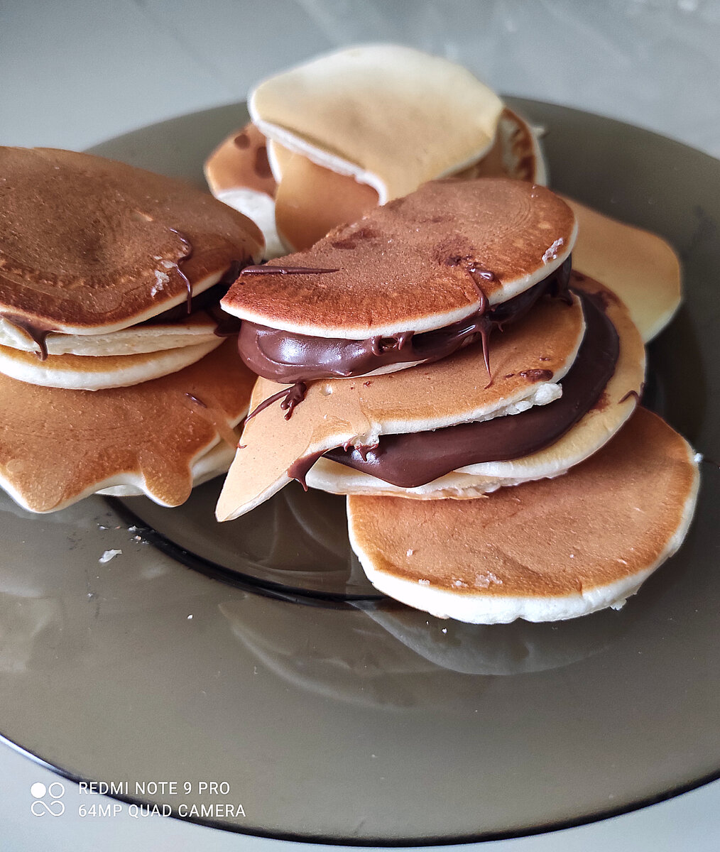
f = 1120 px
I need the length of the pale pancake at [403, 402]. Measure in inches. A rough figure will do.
Roughly 3 inches at its longest.
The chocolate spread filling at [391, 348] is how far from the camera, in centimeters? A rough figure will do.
The camera is 25 centimeters from the chocolate spread filling at [391, 348].
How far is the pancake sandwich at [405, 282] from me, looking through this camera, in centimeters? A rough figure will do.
Depth: 25 centimeters.
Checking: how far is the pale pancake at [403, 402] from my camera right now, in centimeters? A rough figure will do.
Its depth is about 25 centimeters.
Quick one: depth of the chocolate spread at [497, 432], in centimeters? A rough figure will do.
About 25 centimeters.
